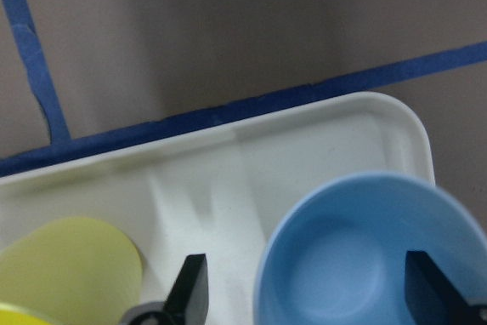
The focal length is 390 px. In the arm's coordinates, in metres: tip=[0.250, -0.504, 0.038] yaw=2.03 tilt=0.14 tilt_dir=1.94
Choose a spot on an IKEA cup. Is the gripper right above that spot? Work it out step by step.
IKEA cup: pixel (375, 260)
Spot straight below the gripper: (290, 234)
Gap right in the image ≈ 0.040 m
Gap up in the image ≈ -0.014 m
Image right, in the arm's axes = (cos(yaw), sin(yaw)) = (cos(2.03), sin(2.03)) = (-0.443, 0.896)
Image up, in the arm's axes = (-sin(yaw), cos(yaw)) = (-0.896, -0.443)
Move = gap right × image right + gap up × image up = 0.040 × (-0.443, 0.896) + (-0.014) × (-0.896, -0.443) = (-0.005, 0.042) m
Goal = tip + move = (0.250, -0.504) + (-0.005, 0.042) = (0.245, -0.462) m
Distance to move = √((-0.005)² + 0.042²) = 0.042 m
Lined up (within 0.02 m)? 0.042 ≥ 0.02, so no
